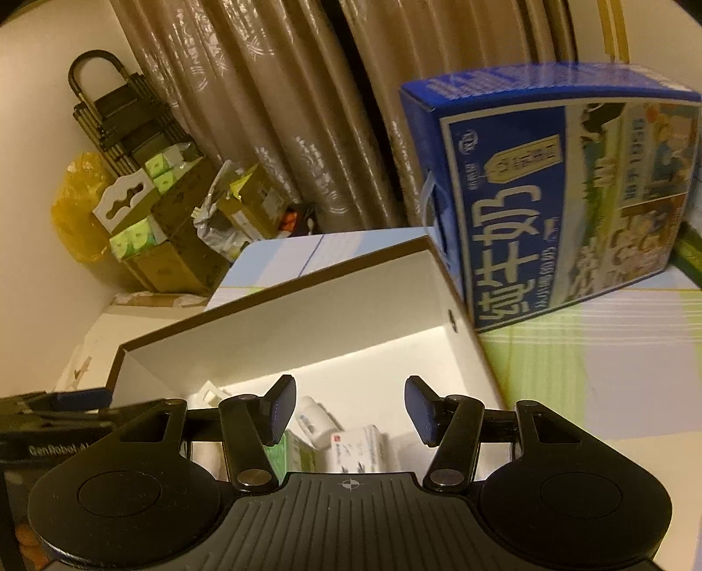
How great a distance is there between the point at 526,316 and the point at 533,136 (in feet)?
0.61

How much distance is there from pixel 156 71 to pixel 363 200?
1358mm

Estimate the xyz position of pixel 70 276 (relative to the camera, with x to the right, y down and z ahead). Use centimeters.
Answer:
(-131.5, -12.8, 112.0)

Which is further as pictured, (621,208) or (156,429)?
(621,208)

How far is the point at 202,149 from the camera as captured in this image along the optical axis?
1.49 metres

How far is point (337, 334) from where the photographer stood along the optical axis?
1.039 ft

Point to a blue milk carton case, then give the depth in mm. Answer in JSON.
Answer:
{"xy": [553, 188], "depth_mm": 190}

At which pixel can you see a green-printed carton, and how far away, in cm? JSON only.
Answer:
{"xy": [298, 457], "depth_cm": 24.2}

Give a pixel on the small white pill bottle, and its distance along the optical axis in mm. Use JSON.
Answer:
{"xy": [314, 419], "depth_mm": 280}

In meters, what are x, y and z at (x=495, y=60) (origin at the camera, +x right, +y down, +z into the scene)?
(0.504, -0.847, 0.825)

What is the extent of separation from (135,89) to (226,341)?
1806 mm

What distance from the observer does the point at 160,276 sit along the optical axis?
3.485 ft

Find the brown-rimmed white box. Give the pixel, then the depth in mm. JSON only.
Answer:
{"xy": [281, 307], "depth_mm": 282}

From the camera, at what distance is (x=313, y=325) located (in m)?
0.30

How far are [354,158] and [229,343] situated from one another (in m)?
1.20

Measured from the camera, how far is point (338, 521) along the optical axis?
46 mm

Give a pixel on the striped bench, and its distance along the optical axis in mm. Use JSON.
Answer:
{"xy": [592, 351], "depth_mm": 249}

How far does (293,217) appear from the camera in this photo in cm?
104.8

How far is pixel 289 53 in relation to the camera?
103.2cm

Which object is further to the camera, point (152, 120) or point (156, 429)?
point (152, 120)

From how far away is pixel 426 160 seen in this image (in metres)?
0.23

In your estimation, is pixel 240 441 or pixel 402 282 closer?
pixel 240 441
